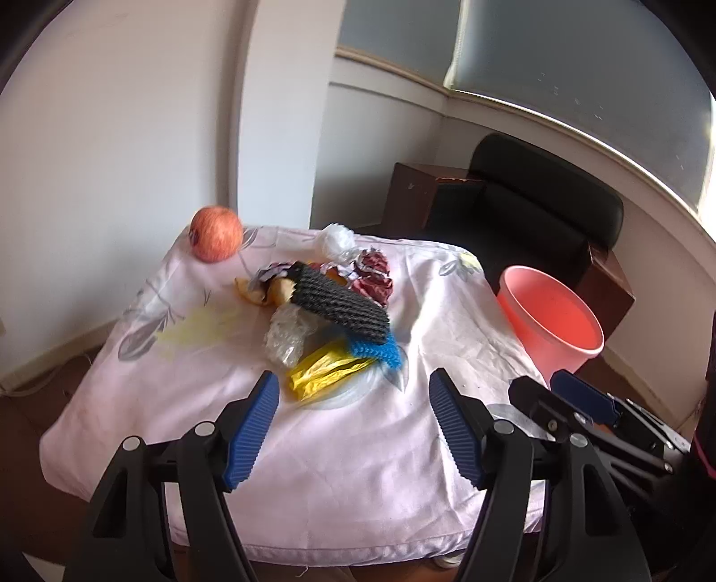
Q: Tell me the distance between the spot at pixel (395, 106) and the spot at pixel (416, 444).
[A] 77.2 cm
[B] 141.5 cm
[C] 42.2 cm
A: B
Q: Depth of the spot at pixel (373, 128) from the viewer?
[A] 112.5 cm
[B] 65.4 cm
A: A
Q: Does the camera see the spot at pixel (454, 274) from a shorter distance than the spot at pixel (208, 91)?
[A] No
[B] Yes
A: B
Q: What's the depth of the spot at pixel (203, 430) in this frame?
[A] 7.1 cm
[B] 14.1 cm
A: A
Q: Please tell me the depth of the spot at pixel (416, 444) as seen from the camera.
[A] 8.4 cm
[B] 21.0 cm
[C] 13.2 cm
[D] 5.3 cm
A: B
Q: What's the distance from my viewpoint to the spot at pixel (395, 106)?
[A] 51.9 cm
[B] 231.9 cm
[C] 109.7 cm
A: C
